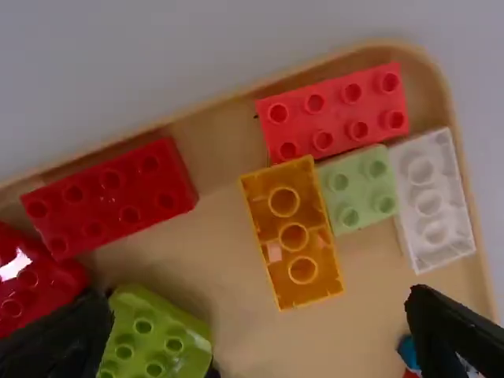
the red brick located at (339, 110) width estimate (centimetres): 3.3
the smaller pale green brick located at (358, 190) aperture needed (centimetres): 3.2
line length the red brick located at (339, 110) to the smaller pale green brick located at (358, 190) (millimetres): 36
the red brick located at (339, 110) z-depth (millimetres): 134
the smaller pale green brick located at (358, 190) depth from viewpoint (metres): 0.134
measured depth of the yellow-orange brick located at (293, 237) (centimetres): 13.3
